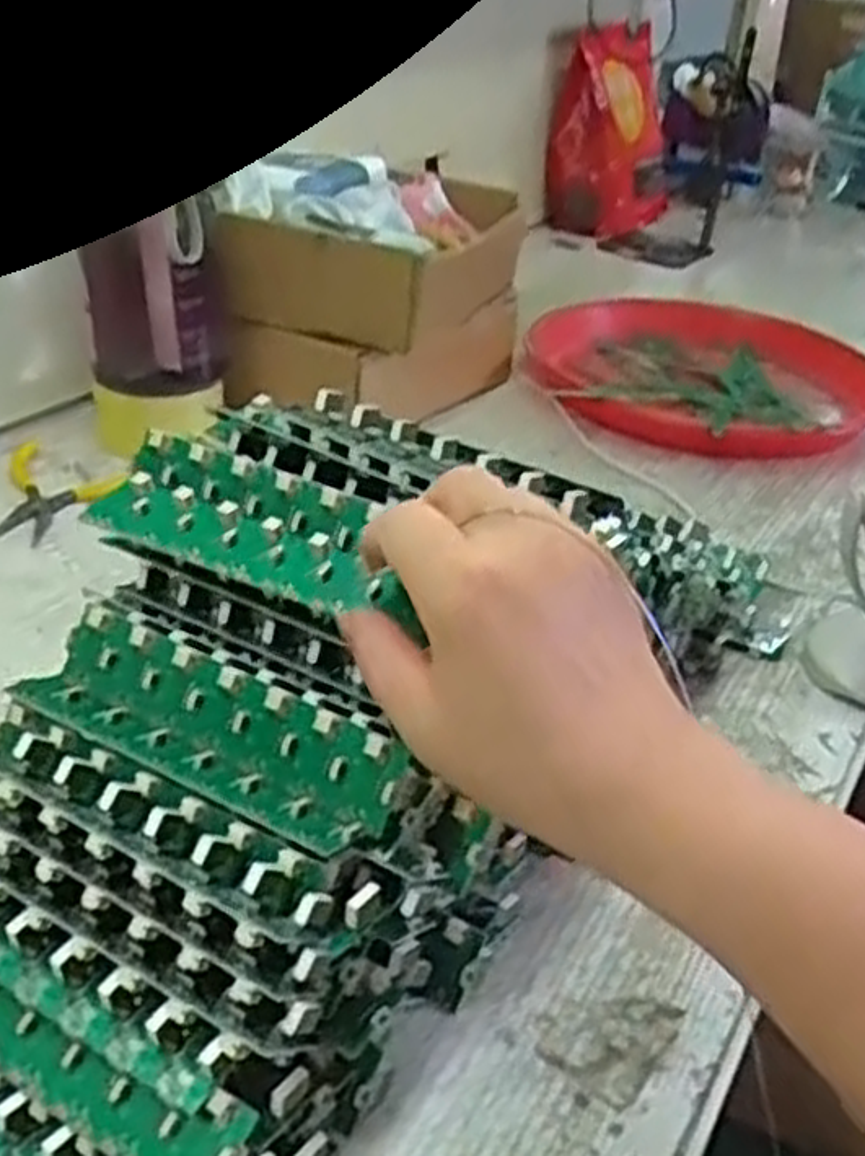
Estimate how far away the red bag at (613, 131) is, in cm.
144.7
